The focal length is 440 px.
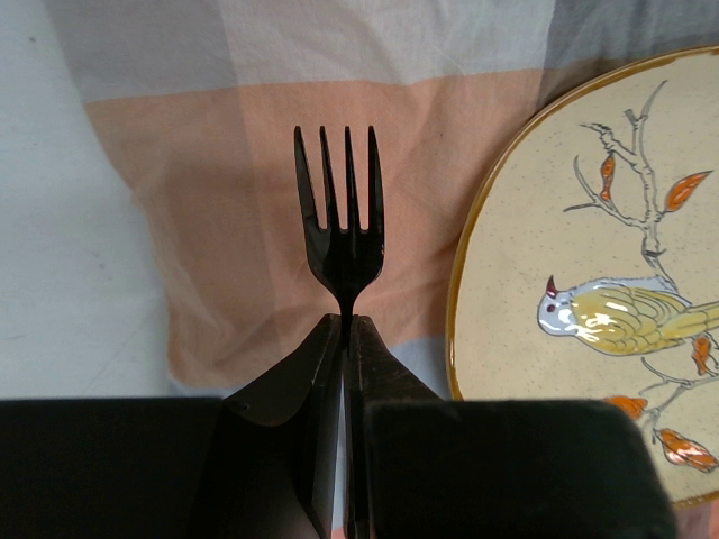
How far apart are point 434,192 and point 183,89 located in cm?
9.0

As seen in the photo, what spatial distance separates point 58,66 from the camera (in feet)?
0.50

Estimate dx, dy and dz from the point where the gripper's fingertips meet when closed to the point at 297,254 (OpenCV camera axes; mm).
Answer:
(-19, -24, 15)

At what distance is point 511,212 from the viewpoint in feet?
0.53

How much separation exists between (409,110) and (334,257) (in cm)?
5.9

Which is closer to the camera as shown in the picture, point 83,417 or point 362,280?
point 83,417

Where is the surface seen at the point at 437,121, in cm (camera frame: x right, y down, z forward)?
(2.6, -5.3, 15.2)

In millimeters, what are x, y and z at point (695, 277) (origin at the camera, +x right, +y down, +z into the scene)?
(141, 1, 184)

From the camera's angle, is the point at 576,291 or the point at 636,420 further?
the point at 636,420

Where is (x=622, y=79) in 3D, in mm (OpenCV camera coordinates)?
(88, -67, 148)

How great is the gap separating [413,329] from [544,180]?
0.249ft

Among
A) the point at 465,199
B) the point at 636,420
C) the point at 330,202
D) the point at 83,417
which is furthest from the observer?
the point at 636,420

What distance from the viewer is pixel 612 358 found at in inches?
7.56

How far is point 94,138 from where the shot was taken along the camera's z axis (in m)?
0.16

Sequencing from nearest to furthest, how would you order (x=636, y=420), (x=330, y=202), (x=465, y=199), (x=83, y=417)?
1. (x=83, y=417)
2. (x=330, y=202)
3. (x=465, y=199)
4. (x=636, y=420)

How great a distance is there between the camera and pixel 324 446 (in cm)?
8.6

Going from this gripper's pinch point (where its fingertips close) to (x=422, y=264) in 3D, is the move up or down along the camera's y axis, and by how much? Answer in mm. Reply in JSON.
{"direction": "up", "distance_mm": 21}

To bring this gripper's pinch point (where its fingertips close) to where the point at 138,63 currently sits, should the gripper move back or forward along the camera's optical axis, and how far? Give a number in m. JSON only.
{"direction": "back", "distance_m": 0.022}

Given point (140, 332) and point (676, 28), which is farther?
point (140, 332)

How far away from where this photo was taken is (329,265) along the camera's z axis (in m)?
0.13

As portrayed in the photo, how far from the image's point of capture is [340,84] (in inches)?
5.54

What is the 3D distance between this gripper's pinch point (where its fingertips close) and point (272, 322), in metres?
0.04

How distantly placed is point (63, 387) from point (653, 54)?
0.851 feet

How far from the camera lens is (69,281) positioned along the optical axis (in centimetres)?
17.3

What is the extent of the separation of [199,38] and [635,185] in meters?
0.16

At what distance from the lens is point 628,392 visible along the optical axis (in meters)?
0.20

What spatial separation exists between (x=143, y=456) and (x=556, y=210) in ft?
0.55
